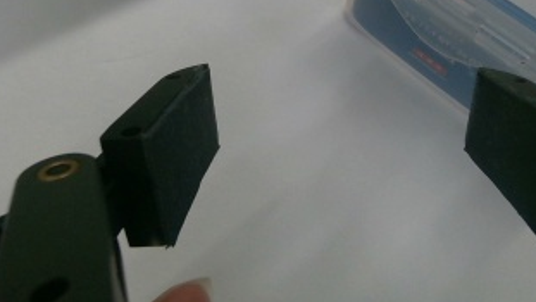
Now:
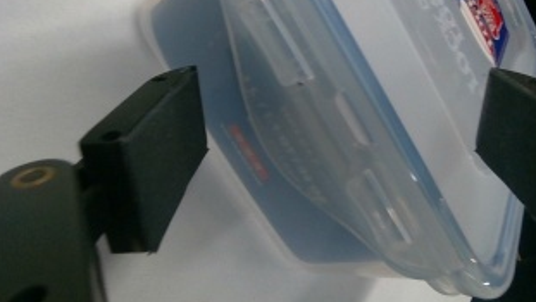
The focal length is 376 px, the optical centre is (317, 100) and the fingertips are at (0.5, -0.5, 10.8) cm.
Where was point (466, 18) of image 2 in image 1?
out of view
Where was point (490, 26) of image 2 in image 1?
out of view
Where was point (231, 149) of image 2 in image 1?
[419, 64]
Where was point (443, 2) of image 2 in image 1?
out of view
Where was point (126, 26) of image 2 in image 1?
[342, 24]
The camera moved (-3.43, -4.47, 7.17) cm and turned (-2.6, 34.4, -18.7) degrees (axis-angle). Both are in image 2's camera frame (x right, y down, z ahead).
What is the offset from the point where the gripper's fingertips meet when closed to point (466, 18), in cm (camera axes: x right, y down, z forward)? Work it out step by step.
In image 1: out of view, so can't triangulate
Depth ~ 12.6 cm
Right of the camera = (x - centre x) * depth / focal length = (466 - 317) * 12.6 / 376 = 5.0 cm
Down from the camera = (y - centre y) * depth / focal length = (18 - 100) * 12.6 / 376 = -2.7 cm
From the fingertips = (right, down, depth) - fingertips = (5.0, -2.7, 12.6) - (0.5, -0.5, 10.8) = (4.5, -2.2, 1.8) cm
Between the fingers? no
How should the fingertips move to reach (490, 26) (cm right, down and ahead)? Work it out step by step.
In image 1: out of view, so can't triangulate
Depth ~ 14.4 cm
Right of the camera = (x - centre x) * depth / focal length = (490 - 317) * 14.4 / 376 = 6.6 cm
Down from the camera = (y - centre y) * depth / focal length = (26 - 100) * 14.4 / 376 = -2.8 cm
From the fingertips = (right, down, depth) - fingertips = (6.6, -2.8, 14.4) - (0.5, -0.5, 10.8) = (6.1, -2.3, 3.6) cm
Between the fingers? no
